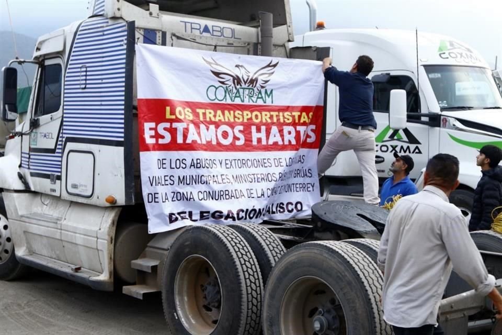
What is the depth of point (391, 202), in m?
6.430
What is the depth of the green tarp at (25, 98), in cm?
815.6
